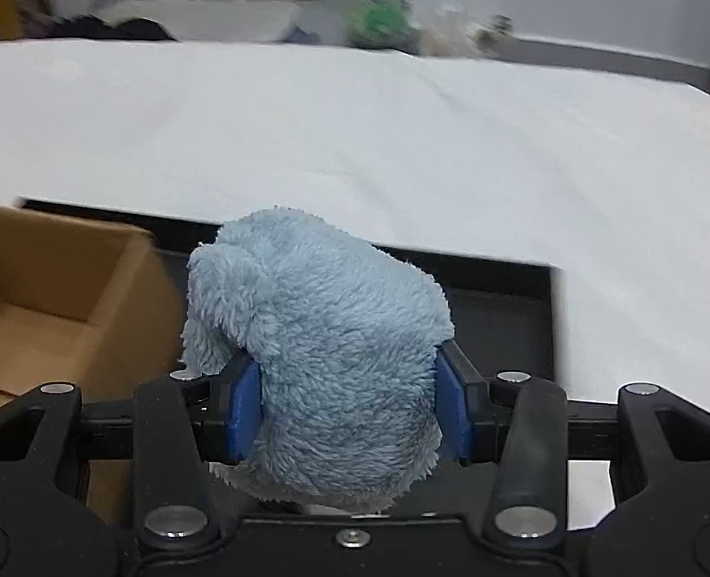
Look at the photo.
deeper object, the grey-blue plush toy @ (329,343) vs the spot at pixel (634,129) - the spot at pixel (634,129)
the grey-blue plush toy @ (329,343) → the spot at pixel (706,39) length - 1.680 meters
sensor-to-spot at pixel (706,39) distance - 1.322 meters
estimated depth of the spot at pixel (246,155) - 0.508 meters
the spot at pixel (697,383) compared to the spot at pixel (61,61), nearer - the spot at pixel (697,383)
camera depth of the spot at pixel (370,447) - 0.129 meters
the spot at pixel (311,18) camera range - 1.629 meters
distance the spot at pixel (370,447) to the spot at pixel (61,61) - 0.703 meters
